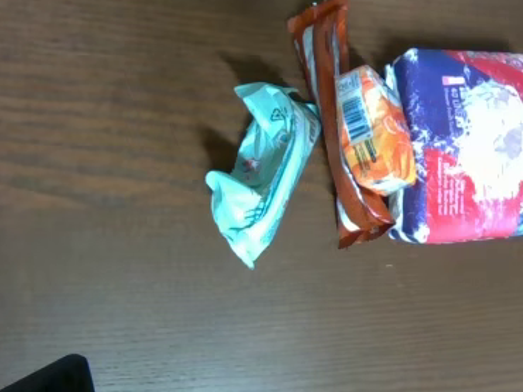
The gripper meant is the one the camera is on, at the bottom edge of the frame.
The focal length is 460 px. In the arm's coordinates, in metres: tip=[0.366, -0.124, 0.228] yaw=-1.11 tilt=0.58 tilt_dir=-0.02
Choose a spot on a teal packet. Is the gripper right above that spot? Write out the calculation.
Teal packet: pixel (250, 191)
Spot straight below the gripper: (208, 284)
Gap right in the picture: about 0.019 m
Gap up in the picture: about 0.061 m
Picture right, in the arm's axes = (cos(yaw), sin(yaw)) = (cos(-1.11), sin(-1.11)) = (0.445, -0.896)
Picture up, in the arm's axes = (-sin(yaw), cos(yaw)) = (0.896, 0.445)
Move = gap right * picture right + gap up * picture up = 0.019 * (0.445, -0.896) + 0.061 * (0.896, 0.445) = (0.063, 0.010) m
New position = tip + move = (0.366, -0.124) + (0.063, 0.010) = (0.429, -0.114) m
Distance to move = sqrt(0.063^2 + 0.010^2) = 0.064 m
Lined up (within 0.02 m)? 0.064 >= 0.02, so no
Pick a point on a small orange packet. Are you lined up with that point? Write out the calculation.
Small orange packet: pixel (376, 142)
Spot straight below the gripper: (208, 284)
Gap right in the picture: about 0.090 m
Gap up in the picture: about 0.091 m
Picture right, in the arm's axes = (cos(yaw), sin(yaw)) = (cos(-1.11), sin(-1.11)) = (0.445, -0.896)
Picture up, in the arm's axes = (-sin(yaw), cos(yaw)) = (0.896, 0.445)
Move = gap right * picture right + gap up * picture up = 0.090 * (0.445, -0.896) + 0.091 * (0.896, 0.445) = (0.122, -0.040) m
New position = tip + move = (0.366, -0.124) + (0.122, -0.040) = (0.488, -0.164) m
Distance to move = sqrt(0.122^2 + (-0.040)^2) = 0.128 m
Lined up (within 0.02 m)? 0.128 >= 0.02, so no
